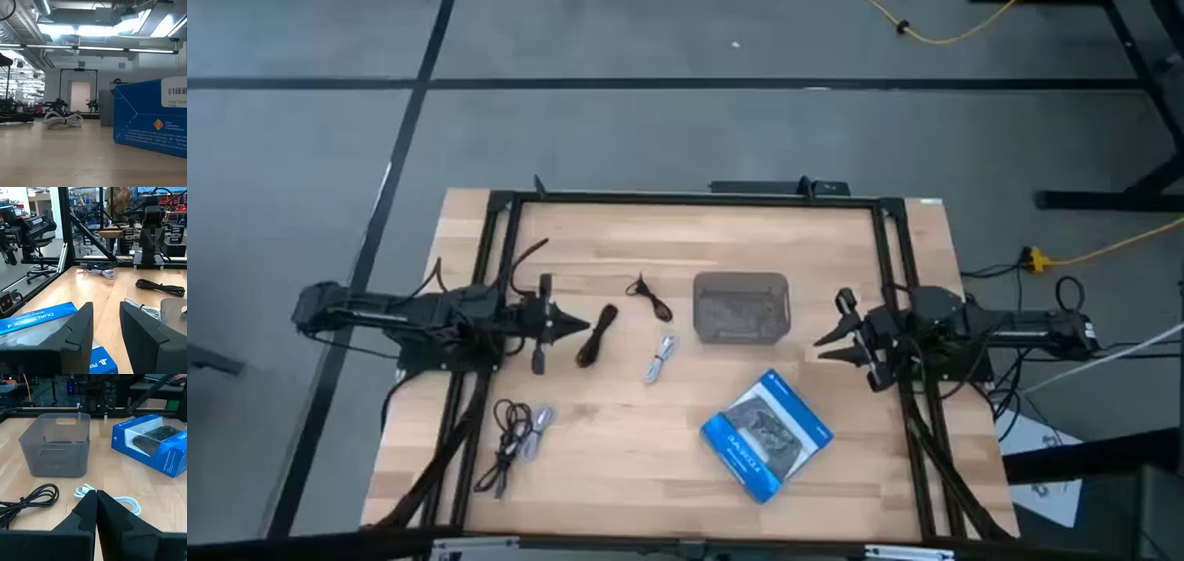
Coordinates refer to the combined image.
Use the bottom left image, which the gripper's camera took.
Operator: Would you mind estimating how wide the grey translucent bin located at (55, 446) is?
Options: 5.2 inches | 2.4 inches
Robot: 5.2 inches
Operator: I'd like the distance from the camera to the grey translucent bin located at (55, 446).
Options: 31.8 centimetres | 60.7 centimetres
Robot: 31.8 centimetres
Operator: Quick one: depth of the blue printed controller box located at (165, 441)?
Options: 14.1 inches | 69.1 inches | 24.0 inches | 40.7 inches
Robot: 14.1 inches
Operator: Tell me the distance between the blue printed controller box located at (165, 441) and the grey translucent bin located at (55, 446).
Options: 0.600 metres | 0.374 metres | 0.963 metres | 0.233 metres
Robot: 0.233 metres
